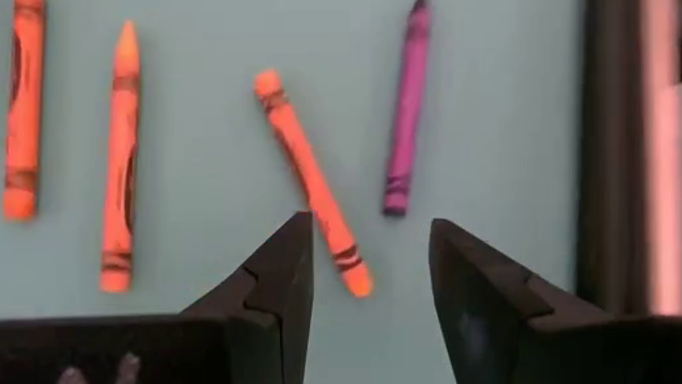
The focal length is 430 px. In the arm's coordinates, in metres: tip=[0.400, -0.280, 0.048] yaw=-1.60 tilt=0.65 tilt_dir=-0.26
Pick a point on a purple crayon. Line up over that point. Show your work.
Purple crayon: at (405, 104)
Where the gripper would land: (341, 249)
Error right in the image ≈ 0.024 m
Error up in the image ≈ 0.054 m
Image right, in the arm's axes = (cos(yaw), sin(yaw)) = (cos(-1.60), sin(-1.60)) = (-0.029, -1.000)
Image up, in the arm's axes = (-sin(yaw), cos(yaw)) = (1.000, -0.029)
Move = error right × image right + error up × image up = 0.024 × (-0.029, -1.000) + 0.054 × (1.000, -0.029) = (0.053, -0.026) m
Target = tip + move = (0.400, -0.280) + (0.053, -0.026) = (0.453, -0.306) m
Distance to move = √(0.053² + (-0.026)²) = 0.059 m
Lined up before the move (within 0.02 m)? 0.059 ≥ 0.02, so no
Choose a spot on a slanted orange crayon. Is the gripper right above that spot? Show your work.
Slanted orange crayon: at (310, 183)
Where the gripper would land: (341, 249)
Error right in the image ≈ -0.011 m
Error up in the image ≈ 0.023 m
Image right, in the arm's axes = (cos(yaw), sin(yaw)) = (cos(-1.60), sin(-1.60)) = (-0.029, -1.000)
Image up, in the arm's axes = (-sin(yaw), cos(yaw)) = (1.000, -0.029)
Move = error right × image right + error up × image up = -0.011 × (-0.029, -1.000) + 0.023 × (1.000, -0.029) = (0.023, 0.010) m
Target = tip + move = (0.400, -0.280) + (0.023, 0.010) = (0.423, -0.270) m
Distance to move = √(0.023² + 0.010²) = 0.025 m
Lined up (within 0.02 m)? 0.025 ≥ 0.02, so no
